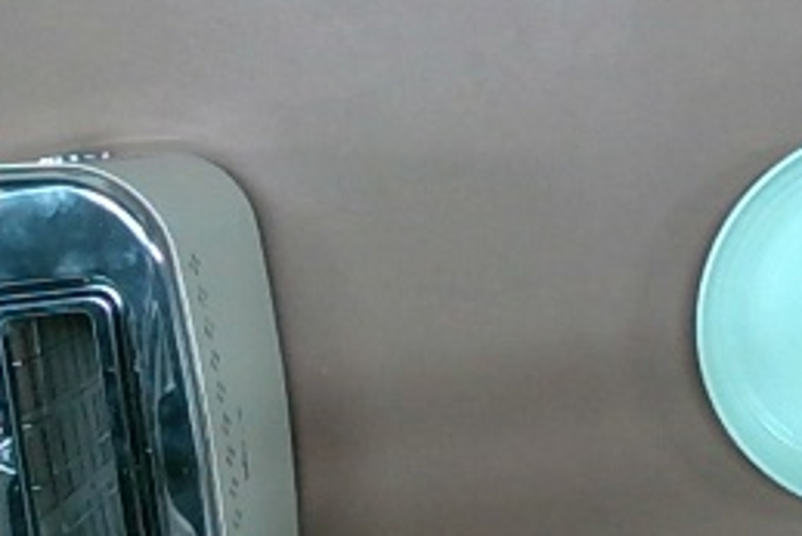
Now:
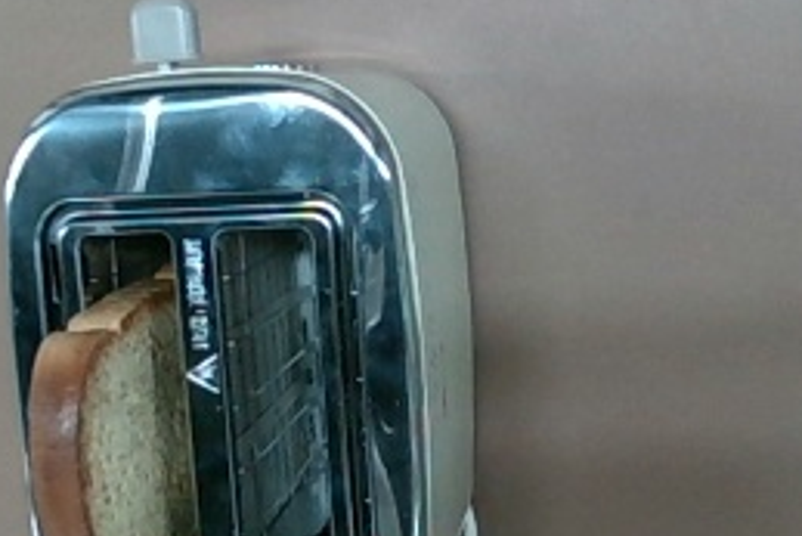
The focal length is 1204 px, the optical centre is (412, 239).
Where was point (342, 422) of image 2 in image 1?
[135, 493]
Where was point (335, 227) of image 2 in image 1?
[114, 308]
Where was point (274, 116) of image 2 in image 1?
[47, 208]
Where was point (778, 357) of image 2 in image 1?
[578, 395]
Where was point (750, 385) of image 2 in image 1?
[555, 424]
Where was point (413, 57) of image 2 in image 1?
[213, 135]
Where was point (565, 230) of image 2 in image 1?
[370, 290]
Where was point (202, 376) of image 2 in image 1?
out of view
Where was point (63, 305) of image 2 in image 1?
out of view
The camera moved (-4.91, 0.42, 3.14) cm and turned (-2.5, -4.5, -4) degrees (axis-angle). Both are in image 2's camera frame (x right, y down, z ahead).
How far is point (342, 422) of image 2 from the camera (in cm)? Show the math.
In image 1: (135, 493)
Lens distortion: small
Without the rotation = (135, 493) rotated by (2.5, 4.5, 4) degrees = (220, 419)
Parallax in x = 220 − 342 = -122 px
Pixels from centre = 220 − 412 = -192 px
Depth = (focal length × move right − pixels from centre × move ahead) ÷ parallax = (1204 × (-4.91) − (-192) × 3.14) ÷ (-122) = (-5911.64 − (-602.88)) ÷ (-122) = -5308.76 ÷ (-122) = 43.5 cm
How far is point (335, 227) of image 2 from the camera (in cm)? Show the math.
In image 1: (114, 308)
Lens distortion: small
Without the rotation = (114, 308) rotated by (2.5, 4.5, 4) degrees = (211, 237)
Parallax in x = 211 − 335 = -124 px
Pixels from centre = 211 − 412 = -201 px
Depth = (focal length × move right − pixels from centre × move ahead) ÷ parallax = (1204 × (-4.91) − (-201) × 3.14) ÷ (-124) = (-5911.64 − (-631.14)) ÷ (-124) = -5280.5 ÷ (-124) = 42.6 cm
